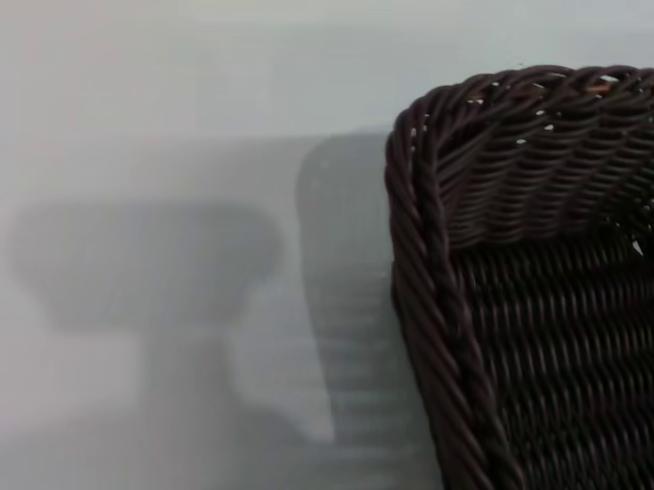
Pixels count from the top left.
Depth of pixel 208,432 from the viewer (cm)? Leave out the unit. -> 27.4
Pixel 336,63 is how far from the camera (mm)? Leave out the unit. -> 369
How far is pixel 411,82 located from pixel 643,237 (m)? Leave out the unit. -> 0.160
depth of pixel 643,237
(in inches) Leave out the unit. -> 13.9
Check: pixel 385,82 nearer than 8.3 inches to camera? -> Nope.
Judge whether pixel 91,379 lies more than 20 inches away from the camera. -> Nope.
